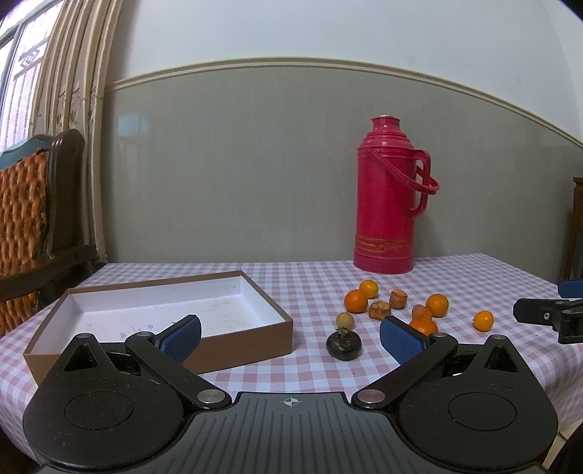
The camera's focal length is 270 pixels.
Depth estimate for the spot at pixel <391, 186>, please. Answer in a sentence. The range from the camera to the spot at pixel <391, 186> is 559 mm.
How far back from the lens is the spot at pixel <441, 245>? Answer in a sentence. From where the picture was taken, the spot at pixel <441, 245> is about 757 mm away.
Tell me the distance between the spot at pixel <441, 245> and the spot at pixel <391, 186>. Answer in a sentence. distance from the spot at pixel <441, 245> to the spot at pixel <391, 186> is roughly 339 mm
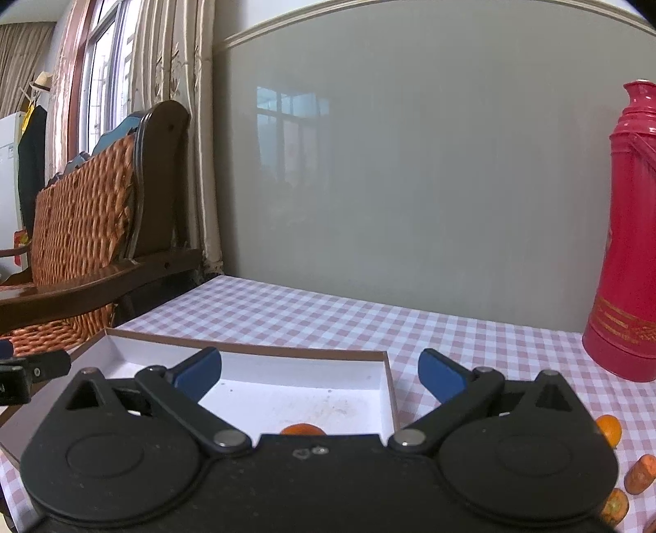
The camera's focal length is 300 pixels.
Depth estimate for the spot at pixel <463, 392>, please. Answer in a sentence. The range from the camera to the spot at pixel <463, 392> is 74 mm.
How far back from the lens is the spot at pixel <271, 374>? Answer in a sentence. From where the picture was taken, the spot at pixel <271, 374> is about 290 mm away.
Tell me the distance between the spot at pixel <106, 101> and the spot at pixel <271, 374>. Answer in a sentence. distance from the spot at pixel <106, 101> to the spot at pixel <271, 374> is roughly 1564 mm
